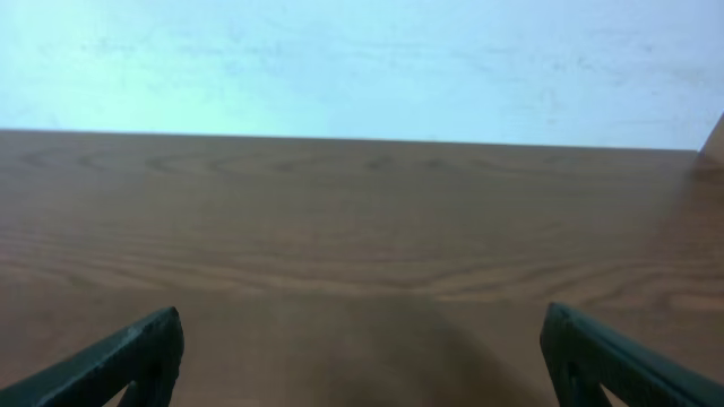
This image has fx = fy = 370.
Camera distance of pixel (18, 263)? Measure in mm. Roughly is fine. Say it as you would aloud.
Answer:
three hundred sixty-four millimetres
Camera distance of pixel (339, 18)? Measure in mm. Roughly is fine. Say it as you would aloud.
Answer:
five hundred fourteen millimetres
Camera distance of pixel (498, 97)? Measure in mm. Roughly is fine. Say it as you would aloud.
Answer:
five hundred sixty-seven millimetres
